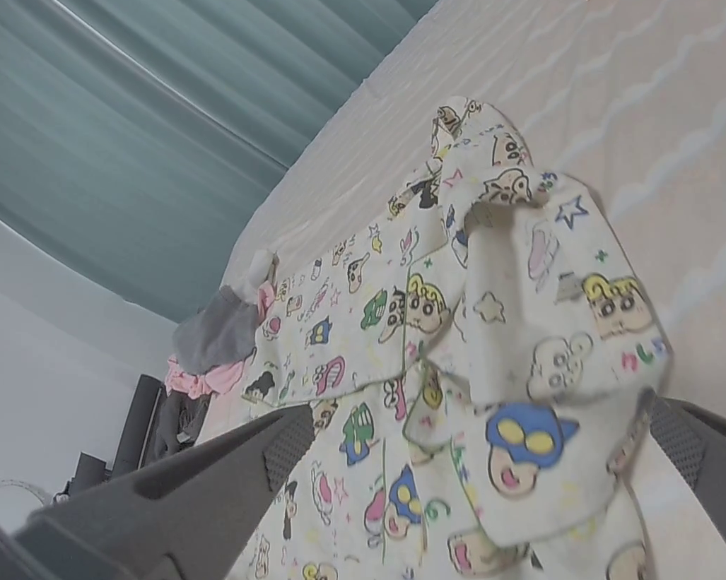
Looking at this photo, what's the depth of pixel (456, 272)?
(1) 52.6 cm (2) 102.5 cm (3) 27.0 cm

3

Is pixel (522, 87) further away from the camera than pixel (214, 74)?
(1) Yes (2) No

2

Compared with pixel (386, 162), is pixel (708, 293) closer to the camera?
(1) No (2) Yes

2

Tell me the distance from the viewpoint to pixel (385, 8).
(1) 69.4 cm (2) 38.8 cm (3) 124.0 cm (4) 221.7 cm

3

Depth estimate for pixel (516, 321), please.
(1) 21.5 cm (2) 12.6 cm

1

Any idea how far pixel (522, 87) is from pixel (516, 321)?
(1) 14.8 cm (2) 26.9 cm

2

